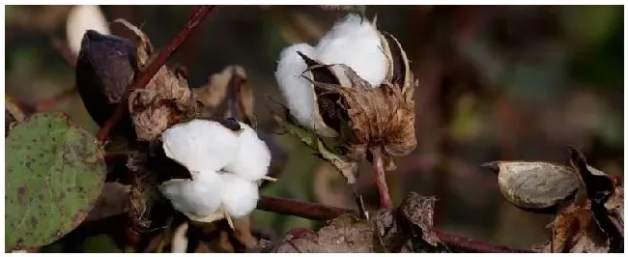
the green leaf at (48, 180) physical width: 5.3 cm
the dark brown pod span across: 2.6 cm
longest side of the dark brown pod: 4.2 cm
